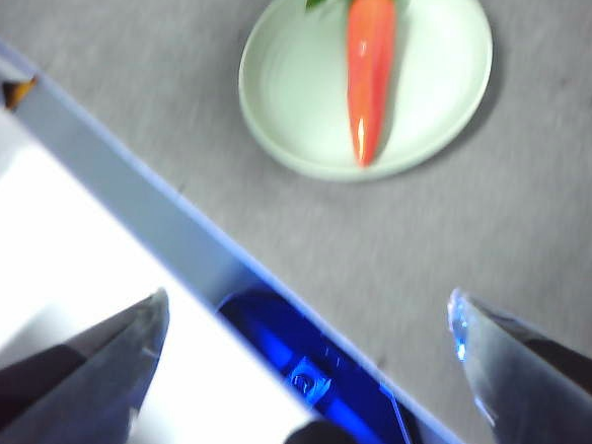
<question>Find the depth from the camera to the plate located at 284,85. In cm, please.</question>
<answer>The camera is 39.6 cm from the plate located at 284,85.</answer>
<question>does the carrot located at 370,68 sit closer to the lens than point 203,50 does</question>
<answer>yes</answer>
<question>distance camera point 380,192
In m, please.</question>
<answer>It's 0.348 m away.</answer>
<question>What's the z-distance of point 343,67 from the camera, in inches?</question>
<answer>I'd estimate 15.1 in.</answer>
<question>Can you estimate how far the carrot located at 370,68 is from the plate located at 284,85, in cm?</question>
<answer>~8.6 cm</answer>
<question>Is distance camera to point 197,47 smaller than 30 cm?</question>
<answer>no</answer>
